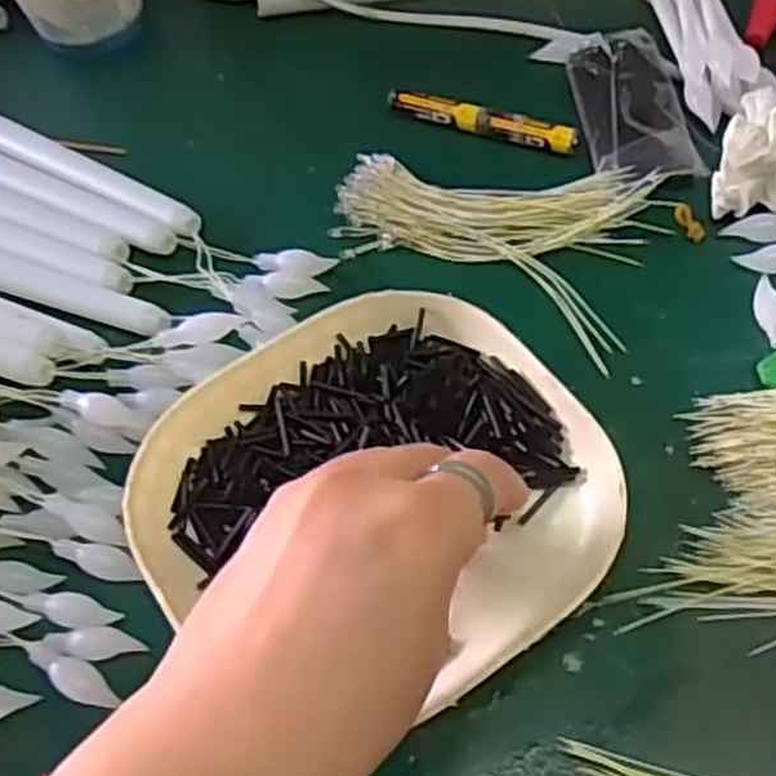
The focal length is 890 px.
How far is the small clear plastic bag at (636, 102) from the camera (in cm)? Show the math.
Opposite edges: (617, 32), (669, 176)
Actual size ≈ 6.6 cm
Size in pixels = sqrt((669 - 617)^2 + (176 - 32)^2) = 153 px
Distance from the camera = focal length * actual size / size in pixels = 890 * 6.6 / 153 = 38.4 cm
